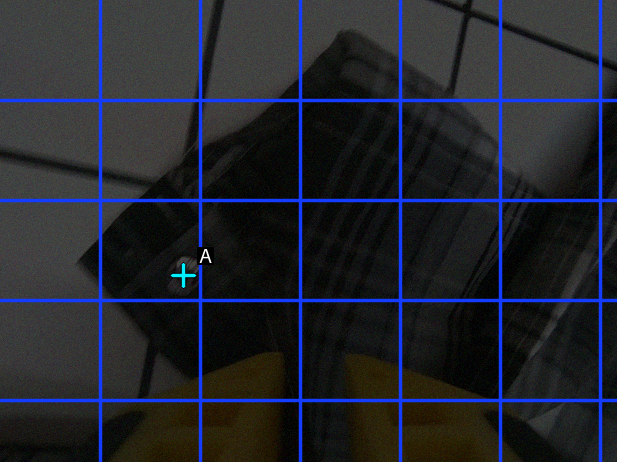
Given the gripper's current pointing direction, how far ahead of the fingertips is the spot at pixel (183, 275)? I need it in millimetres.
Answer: about 49 mm
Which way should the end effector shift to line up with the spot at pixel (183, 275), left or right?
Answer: left
